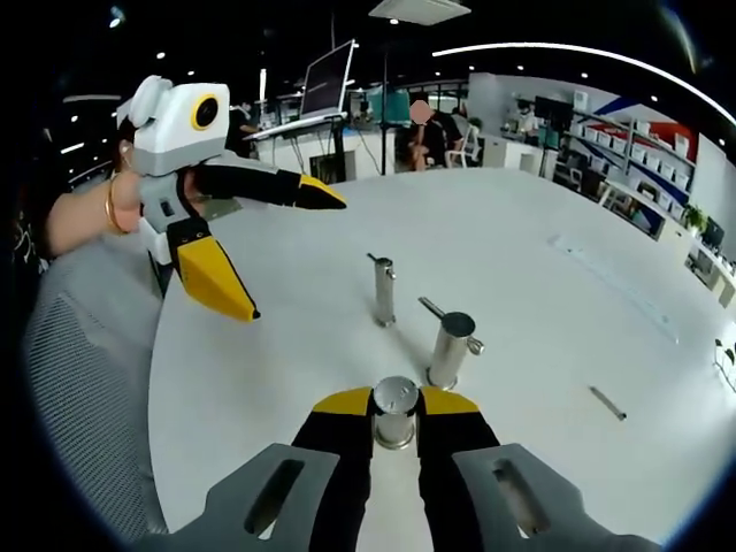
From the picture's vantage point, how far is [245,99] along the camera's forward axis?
3.019 m

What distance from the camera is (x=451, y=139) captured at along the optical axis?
80.53 inches

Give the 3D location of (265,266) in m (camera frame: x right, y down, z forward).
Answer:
(-0.148, -0.018, 0.282)

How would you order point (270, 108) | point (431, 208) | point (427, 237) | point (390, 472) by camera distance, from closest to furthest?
point (390, 472) < point (427, 237) < point (431, 208) < point (270, 108)

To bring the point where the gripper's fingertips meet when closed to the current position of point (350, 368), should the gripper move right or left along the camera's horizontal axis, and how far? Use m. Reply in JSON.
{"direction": "left", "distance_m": 0.029}

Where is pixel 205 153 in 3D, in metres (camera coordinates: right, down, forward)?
(-0.134, -0.096, 0.128)

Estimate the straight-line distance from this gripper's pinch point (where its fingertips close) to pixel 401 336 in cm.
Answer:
7.6

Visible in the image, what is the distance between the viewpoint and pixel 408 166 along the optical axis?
2168 mm

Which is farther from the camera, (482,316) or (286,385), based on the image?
(482,316)

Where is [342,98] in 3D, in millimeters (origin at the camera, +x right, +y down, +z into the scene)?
(-108, -483, 507)

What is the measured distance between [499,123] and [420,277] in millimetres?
5490

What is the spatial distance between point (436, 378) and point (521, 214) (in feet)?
1.356

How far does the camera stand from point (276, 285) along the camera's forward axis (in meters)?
0.252

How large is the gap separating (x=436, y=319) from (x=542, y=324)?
110mm

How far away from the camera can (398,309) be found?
223mm

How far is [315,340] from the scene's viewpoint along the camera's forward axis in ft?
0.638

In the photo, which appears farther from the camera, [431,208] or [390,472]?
[431,208]

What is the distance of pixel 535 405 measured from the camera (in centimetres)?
13.9

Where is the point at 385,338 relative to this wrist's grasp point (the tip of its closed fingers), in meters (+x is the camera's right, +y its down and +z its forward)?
(-0.002, -0.014, 0.072)

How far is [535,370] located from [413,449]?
0.117m

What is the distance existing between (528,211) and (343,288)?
16.87 inches

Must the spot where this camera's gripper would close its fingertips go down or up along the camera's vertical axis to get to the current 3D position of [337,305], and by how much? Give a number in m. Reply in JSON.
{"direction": "up", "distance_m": 0.039}

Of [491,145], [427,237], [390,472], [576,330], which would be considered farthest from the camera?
[491,145]

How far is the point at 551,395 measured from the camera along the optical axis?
0.468 ft

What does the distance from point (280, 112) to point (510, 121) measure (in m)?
4.393

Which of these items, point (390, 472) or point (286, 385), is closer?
point (390, 472)

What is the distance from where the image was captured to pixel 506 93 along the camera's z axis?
11.465 feet
